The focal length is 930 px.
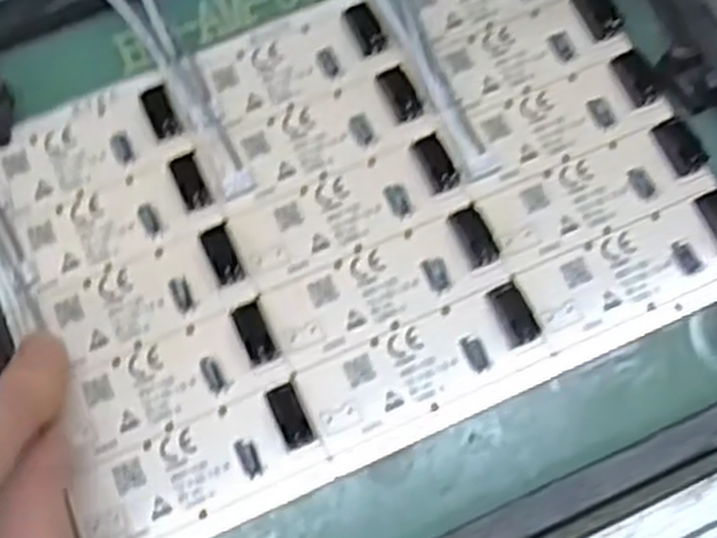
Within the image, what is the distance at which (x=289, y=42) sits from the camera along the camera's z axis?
278 mm

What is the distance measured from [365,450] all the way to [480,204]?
7.5 centimetres

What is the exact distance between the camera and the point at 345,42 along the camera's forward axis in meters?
0.28

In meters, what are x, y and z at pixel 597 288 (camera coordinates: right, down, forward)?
(0.065, 0.005, 0.253)

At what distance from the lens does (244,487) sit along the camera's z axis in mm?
240

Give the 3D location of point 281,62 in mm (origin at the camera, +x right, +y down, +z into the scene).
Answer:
(-23, -62, 276)

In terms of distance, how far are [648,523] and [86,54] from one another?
20.6 centimetres

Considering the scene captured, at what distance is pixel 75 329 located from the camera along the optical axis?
25.4 centimetres

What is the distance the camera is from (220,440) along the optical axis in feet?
0.80

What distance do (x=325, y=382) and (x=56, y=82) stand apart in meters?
0.12

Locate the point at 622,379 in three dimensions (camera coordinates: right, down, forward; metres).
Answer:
(0.070, 0.029, 0.246)

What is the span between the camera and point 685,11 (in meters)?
0.27

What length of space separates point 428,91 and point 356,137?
0.081 feet

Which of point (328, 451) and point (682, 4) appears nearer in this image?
point (328, 451)

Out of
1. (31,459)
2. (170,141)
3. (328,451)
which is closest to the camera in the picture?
(31,459)

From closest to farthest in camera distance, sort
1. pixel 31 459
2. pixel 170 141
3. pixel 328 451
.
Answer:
pixel 31 459 → pixel 328 451 → pixel 170 141

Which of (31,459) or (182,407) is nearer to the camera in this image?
(31,459)

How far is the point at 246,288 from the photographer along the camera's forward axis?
25.5 centimetres

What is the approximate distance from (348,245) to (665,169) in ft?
0.30

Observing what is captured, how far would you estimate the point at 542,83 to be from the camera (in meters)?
0.27

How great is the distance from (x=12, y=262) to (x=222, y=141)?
6.7 centimetres

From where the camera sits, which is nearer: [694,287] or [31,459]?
[31,459]

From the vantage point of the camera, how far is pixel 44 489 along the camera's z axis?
21.4cm
